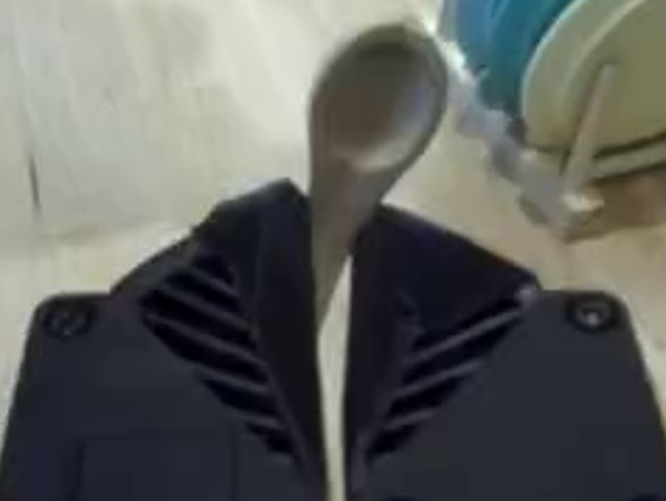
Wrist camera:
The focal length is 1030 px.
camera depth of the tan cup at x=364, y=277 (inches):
No tan cup visible.
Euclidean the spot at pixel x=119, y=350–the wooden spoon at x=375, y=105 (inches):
3
